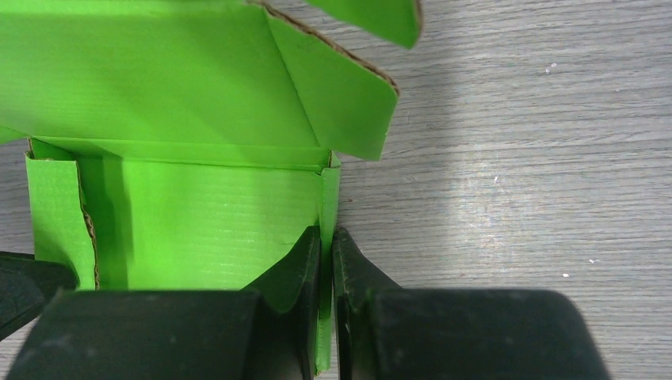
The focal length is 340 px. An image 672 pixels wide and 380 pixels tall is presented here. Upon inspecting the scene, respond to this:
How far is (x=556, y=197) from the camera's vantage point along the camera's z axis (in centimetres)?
13.9

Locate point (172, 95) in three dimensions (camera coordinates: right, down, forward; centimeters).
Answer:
(-4.3, -2.6, 9.1)

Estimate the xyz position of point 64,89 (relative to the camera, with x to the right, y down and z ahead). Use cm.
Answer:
(-7.3, -2.9, 9.2)

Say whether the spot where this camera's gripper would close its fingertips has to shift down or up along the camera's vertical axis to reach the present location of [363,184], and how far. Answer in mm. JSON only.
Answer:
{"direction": "up", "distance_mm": 22}

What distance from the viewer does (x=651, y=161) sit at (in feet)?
0.439

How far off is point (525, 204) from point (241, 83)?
0.400ft

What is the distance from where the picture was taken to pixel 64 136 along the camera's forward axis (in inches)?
5.02

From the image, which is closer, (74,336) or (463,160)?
(74,336)

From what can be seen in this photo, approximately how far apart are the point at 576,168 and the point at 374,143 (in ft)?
0.283

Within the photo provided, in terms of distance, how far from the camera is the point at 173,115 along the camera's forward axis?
10.3 centimetres

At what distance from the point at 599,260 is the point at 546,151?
0.168 feet

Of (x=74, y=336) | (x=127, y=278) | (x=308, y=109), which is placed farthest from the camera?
(x=127, y=278)

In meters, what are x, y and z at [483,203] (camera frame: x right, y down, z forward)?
(0.064, 0.004, 0.143)

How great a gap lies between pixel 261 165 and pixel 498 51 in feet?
0.346

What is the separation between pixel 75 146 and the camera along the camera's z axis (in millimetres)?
137

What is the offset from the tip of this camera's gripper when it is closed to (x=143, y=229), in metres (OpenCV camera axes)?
(-0.083, -0.002, 0.006)

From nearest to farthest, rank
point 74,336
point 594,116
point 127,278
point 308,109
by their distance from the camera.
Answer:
point 74,336
point 308,109
point 594,116
point 127,278

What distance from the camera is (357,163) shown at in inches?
5.76

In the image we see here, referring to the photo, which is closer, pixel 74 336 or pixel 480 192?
pixel 74 336

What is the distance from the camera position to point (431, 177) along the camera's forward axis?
0.472ft

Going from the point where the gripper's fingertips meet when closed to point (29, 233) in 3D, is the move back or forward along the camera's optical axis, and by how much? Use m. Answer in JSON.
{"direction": "forward", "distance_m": 0.019}

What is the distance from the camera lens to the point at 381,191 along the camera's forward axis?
147mm

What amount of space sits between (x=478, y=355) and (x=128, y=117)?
0.115 m

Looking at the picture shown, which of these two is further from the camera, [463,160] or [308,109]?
[463,160]

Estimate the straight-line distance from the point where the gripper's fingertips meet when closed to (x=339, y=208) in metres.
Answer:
0.013

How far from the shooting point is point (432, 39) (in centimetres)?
13.7
